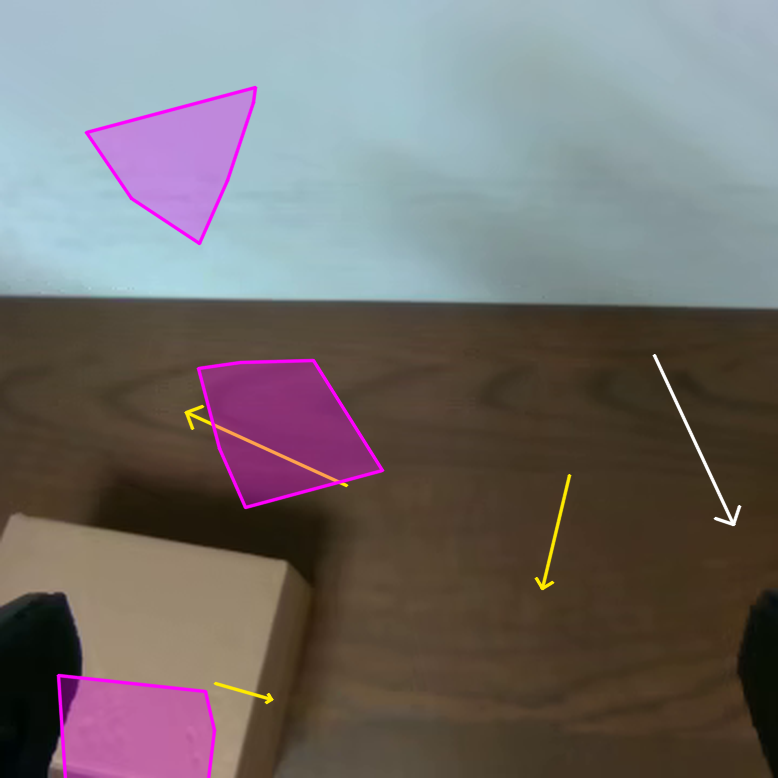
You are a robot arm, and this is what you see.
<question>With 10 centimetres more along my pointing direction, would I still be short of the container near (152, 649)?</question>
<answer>Yes.</answer>
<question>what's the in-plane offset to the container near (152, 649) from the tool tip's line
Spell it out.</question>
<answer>Sixteen centimetres to the left, then twenty-five centimetres down.</answer>
